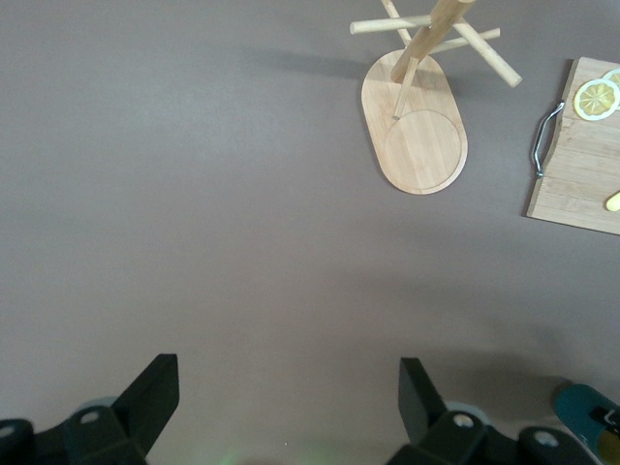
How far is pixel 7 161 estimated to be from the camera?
608 mm

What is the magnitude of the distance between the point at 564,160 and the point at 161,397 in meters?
0.637

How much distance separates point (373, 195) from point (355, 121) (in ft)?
0.387

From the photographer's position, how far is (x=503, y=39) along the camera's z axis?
0.551 metres

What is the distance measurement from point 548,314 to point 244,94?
614 millimetres

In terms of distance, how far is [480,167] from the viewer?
1.922 feet

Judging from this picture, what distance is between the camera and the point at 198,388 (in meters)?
0.674

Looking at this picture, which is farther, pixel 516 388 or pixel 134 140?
pixel 516 388

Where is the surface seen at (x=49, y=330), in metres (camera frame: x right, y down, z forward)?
(-0.468, 0.168, 0.662)

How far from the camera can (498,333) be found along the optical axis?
2.084ft

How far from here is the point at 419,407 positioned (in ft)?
0.395

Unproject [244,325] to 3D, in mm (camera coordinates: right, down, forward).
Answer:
(-118, 154, 648)

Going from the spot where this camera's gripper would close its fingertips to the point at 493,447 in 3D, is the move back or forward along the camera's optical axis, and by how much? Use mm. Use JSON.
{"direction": "back", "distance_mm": 63}

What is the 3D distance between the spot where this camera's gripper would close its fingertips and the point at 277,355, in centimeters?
51.6

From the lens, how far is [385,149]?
0.578 m

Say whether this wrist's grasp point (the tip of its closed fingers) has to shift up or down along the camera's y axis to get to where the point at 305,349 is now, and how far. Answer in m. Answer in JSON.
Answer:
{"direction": "down", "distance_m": 0.134}

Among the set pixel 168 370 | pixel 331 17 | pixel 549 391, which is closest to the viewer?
pixel 168 370

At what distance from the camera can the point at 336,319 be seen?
25.21 inches

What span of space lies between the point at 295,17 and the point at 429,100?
0.769 ft

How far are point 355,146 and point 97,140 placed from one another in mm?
412

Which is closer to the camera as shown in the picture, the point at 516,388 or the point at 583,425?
the point at 583,425

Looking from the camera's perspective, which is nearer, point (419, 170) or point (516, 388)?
point (419, 170)

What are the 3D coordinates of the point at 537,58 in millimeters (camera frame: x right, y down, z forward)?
(334, -265, 554)

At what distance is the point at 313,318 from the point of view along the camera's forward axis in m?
0.641

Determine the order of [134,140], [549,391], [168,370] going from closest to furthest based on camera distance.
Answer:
1. [168,370]
2. [134,140]
3. [549,391]

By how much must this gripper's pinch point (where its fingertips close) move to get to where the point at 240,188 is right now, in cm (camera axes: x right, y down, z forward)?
(-10.6, -14.0, 44.0)

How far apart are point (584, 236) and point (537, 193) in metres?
0.115
